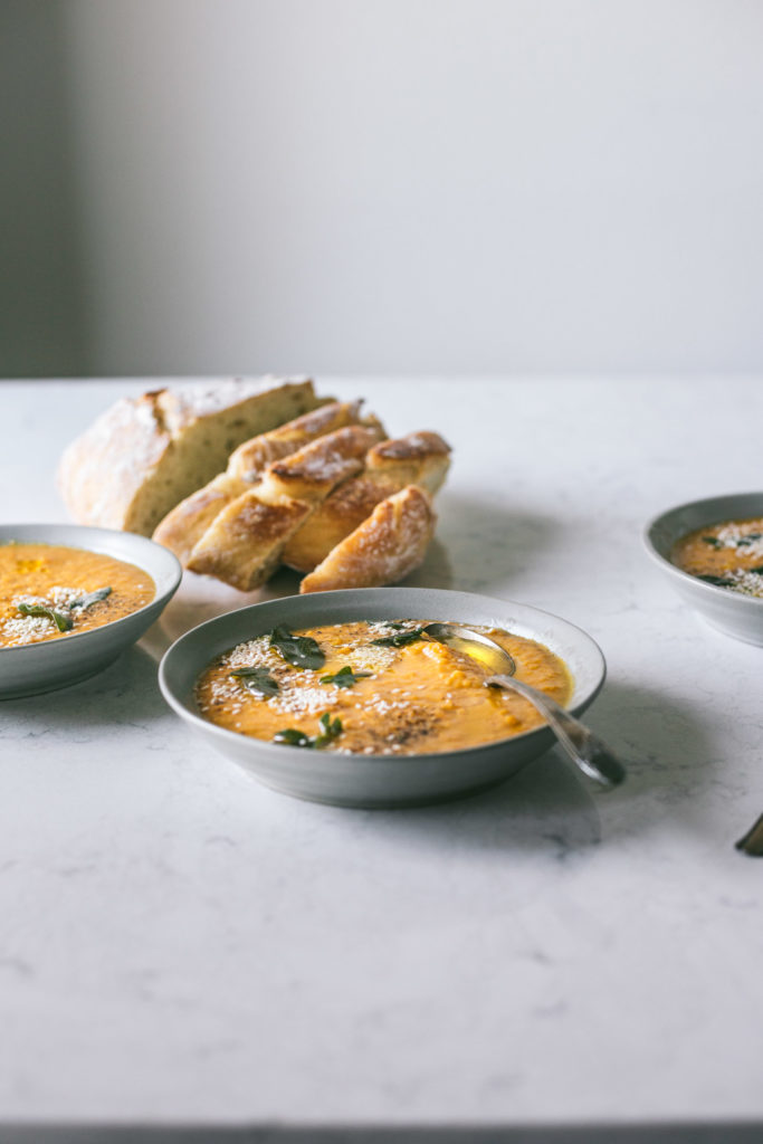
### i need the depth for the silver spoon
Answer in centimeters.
72.1 cm

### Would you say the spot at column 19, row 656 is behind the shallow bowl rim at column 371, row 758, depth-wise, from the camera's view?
yes

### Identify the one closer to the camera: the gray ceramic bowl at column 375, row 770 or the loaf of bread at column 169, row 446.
the gray ceramic bowl

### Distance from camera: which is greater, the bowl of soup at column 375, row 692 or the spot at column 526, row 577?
the spot at column 526, row 577

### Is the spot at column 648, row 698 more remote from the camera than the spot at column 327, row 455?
no

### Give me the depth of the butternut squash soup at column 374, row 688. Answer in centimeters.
77.4 cm

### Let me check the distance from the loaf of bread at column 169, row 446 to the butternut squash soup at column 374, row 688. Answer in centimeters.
41.3 cm

